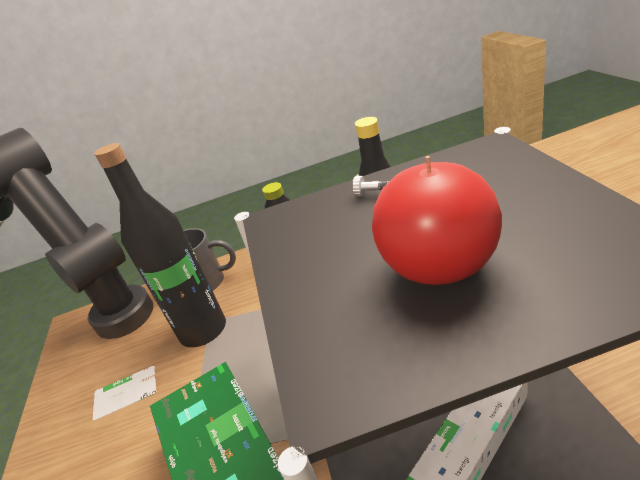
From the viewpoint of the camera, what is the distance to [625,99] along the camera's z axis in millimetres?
2883

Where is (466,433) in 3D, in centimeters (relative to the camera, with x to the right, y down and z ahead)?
(13.6, 17.9, 42.6)

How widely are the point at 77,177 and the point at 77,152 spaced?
6.24 inches

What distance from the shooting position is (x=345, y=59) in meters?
2.873

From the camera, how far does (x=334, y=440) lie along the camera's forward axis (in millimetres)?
233

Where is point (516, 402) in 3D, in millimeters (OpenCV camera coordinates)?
(194, 160, 454)

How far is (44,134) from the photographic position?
8.567ft

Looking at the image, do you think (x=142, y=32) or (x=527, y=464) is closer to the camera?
(x=527, y=464)

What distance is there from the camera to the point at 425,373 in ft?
0.830

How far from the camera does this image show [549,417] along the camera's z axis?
45.9 centimetres

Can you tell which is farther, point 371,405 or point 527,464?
point 527,464

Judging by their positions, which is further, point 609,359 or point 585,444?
point 609,359

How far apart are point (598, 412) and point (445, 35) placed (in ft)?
9.782

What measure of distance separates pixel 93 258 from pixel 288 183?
2382mm

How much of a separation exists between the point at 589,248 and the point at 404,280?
0.122 meters

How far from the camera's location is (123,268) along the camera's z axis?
261.8 cm

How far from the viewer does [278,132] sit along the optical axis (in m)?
2.985

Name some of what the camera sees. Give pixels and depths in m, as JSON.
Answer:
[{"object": "bolt", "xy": [364, 187], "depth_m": 0.417}, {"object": "bottle", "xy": [163, 255], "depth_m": 0.584}]
